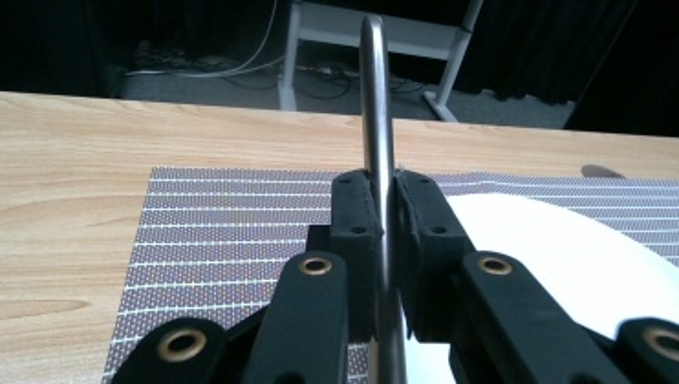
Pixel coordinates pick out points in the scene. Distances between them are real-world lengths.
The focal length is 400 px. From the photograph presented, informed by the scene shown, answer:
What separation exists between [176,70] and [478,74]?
150.5 centimetres

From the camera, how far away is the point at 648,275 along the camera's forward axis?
9.02 inches

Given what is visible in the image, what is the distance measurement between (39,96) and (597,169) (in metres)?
0.45

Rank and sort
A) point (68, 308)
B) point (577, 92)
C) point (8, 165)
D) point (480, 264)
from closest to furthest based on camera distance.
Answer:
point (480, 264) < point (68, 308) < point (8, 165) < point (577, 92)

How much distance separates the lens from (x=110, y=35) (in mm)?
1249

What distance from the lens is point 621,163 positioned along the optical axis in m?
0.37

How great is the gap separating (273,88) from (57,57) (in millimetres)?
809

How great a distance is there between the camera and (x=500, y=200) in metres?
0.25

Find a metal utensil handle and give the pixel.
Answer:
(374, 101)

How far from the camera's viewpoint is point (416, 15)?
177.9cm

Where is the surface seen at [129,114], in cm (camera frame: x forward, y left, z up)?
(27.9, 14.9, 5.5)

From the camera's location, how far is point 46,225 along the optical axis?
193 mm

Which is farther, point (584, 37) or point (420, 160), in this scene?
point (584, 37)

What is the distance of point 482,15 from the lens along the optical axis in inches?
74.79

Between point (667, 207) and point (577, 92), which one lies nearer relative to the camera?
point (667, 207)

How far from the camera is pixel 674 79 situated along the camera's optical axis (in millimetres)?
1121

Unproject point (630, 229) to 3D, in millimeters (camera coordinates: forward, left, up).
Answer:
(283, -209, -27)

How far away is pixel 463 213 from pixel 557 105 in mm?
2428
